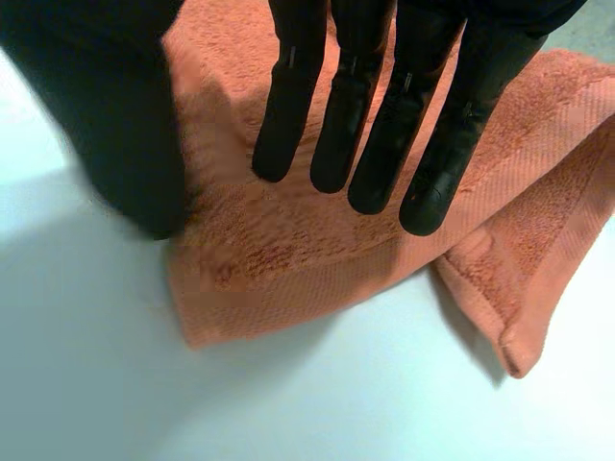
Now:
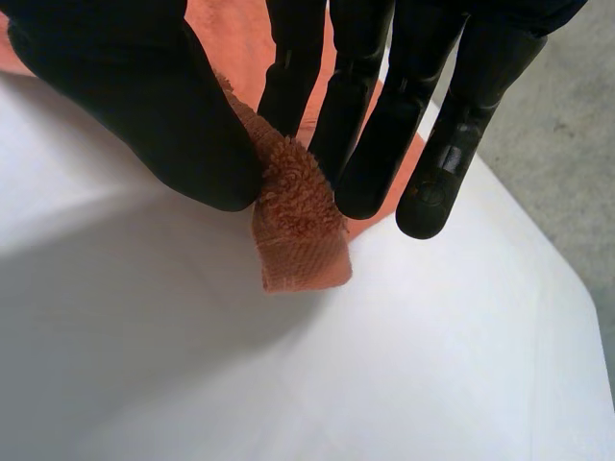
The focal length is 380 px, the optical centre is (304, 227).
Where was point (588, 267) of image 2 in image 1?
out of view
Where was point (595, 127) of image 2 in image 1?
out of view
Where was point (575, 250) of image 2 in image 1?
out of view
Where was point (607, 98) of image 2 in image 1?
out of view
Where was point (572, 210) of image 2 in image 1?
out of view
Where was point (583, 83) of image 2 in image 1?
out of view
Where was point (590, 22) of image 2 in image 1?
out of view
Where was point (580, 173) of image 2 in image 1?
out of view
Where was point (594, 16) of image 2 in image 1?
out of view
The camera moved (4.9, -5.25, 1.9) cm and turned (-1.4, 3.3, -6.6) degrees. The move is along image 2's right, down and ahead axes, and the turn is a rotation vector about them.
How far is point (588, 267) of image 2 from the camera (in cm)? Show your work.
In image 1: out of view, so can't triangulate
Depth by eye ≈ 56.5 cm
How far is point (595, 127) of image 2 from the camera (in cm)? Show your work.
In image 1: out of view, so can't triangulate
Depth by eye ≈ 50.4 cm
